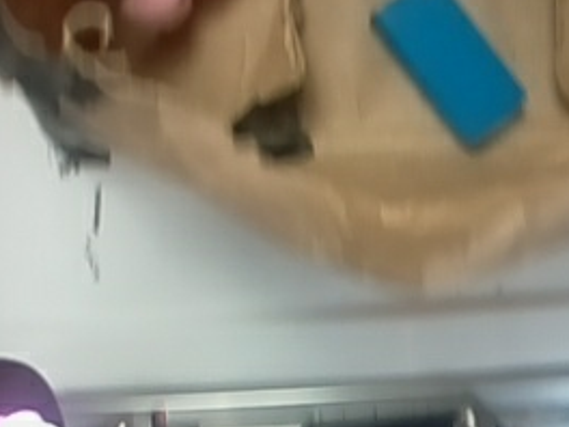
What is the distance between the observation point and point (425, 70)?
0.874 ft

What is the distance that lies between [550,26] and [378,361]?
14.9 cm

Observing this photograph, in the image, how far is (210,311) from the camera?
293 mm

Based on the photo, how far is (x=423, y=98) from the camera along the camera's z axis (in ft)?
0.903

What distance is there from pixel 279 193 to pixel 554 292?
0.167 m

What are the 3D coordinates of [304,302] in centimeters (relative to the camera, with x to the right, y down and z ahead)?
(0.8, 3.6, 28.9)

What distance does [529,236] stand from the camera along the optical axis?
0.511 ft

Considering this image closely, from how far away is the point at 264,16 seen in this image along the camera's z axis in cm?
27.0

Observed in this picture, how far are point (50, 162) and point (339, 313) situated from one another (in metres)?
0.134

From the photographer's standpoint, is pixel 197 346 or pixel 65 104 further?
pixel 197 346

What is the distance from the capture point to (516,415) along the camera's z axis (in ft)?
0.929

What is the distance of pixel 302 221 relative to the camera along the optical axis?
0.158 meters

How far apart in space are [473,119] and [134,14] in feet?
0.427

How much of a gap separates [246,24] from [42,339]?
0.507 feet

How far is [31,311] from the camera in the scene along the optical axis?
30.1cm

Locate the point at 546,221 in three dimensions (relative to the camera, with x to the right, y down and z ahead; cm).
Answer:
(5.7, 0.2, 15.4)

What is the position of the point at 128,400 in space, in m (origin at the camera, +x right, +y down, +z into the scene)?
(-0.064, 0.077, 0.299)

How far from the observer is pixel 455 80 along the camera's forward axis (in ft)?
0.872

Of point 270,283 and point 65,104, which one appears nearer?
point 65,104

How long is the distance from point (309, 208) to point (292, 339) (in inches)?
5.63
